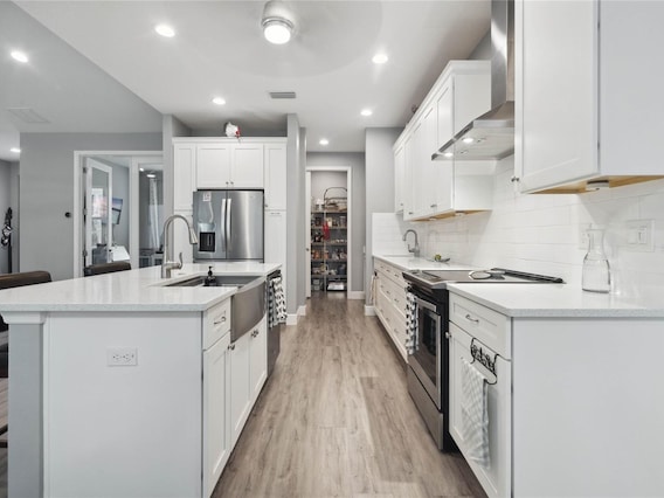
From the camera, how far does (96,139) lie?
18.9ft

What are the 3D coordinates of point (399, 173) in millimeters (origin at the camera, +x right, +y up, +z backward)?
(879, 988, -4681)

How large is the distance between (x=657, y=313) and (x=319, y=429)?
68.1 inches

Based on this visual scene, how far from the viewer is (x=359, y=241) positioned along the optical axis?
22.2 ft

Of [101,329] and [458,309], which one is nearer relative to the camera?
[101,329]

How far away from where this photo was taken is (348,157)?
700 cm

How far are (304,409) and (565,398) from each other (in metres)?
1.60

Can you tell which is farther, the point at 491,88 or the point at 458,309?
the point at 491,88

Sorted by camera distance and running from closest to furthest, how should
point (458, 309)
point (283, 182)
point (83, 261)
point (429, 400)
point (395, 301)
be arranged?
point (458, 309) < point (429, 400) < point (395, 301) < point (283, 182) < point (83, 261)

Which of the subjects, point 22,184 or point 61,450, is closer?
point 61,450

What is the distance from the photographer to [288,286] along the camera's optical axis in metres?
4.86

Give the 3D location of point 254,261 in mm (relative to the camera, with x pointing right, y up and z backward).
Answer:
(-1052, -166, -4802)

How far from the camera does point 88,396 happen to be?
139 centimetres

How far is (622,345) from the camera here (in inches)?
50.0

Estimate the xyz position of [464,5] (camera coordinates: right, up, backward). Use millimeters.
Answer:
(930, 1711, -2512)

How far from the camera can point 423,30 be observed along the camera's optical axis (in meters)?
2.83

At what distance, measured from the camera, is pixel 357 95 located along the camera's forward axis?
4.12m

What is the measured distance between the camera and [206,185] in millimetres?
4908

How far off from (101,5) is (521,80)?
9.30 ft

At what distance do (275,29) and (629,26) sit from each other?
2033 mm

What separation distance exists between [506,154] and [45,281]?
312 cm

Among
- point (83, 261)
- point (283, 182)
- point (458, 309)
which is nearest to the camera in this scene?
point (458, 309)

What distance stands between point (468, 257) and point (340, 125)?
2.98 m
